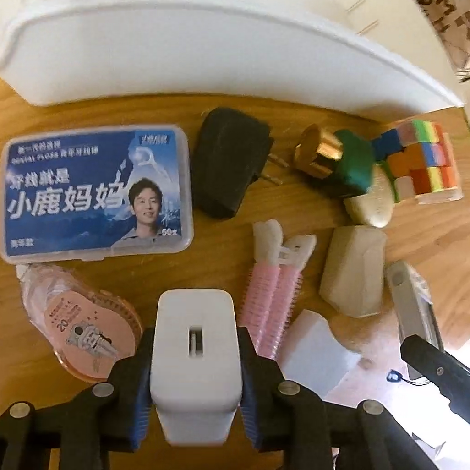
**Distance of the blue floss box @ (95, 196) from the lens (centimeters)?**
Depth: 11.9 cm.

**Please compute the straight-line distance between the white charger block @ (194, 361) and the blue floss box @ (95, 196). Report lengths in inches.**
Somewhere around 3.2 in.

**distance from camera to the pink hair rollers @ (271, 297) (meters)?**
I'd estimate 0.162 m.

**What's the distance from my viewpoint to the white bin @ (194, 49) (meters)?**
Close to 0.099 m.

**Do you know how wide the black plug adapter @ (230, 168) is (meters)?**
Approximately 0.038 m.

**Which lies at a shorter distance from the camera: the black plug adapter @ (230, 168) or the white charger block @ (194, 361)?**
The white charger block is closer.

